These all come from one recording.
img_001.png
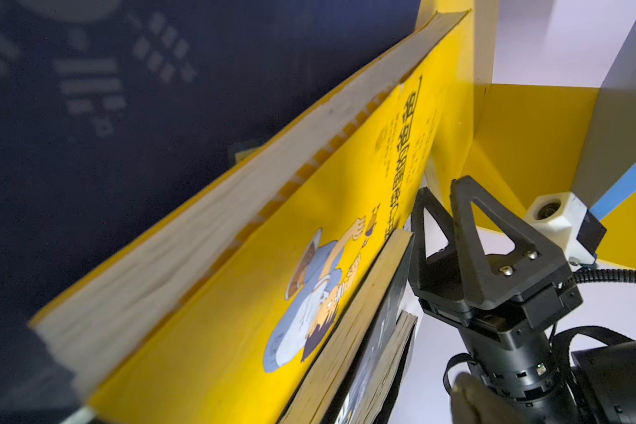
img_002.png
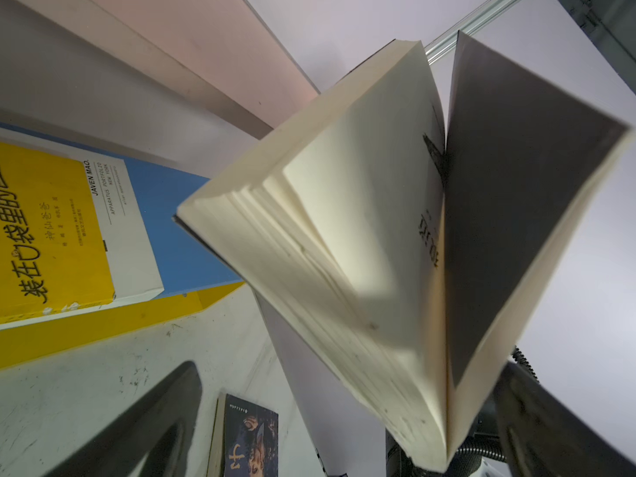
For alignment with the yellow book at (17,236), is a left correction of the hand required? yes
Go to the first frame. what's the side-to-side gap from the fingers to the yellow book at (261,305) 1.2 cm to the left
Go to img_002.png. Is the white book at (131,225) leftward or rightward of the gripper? left
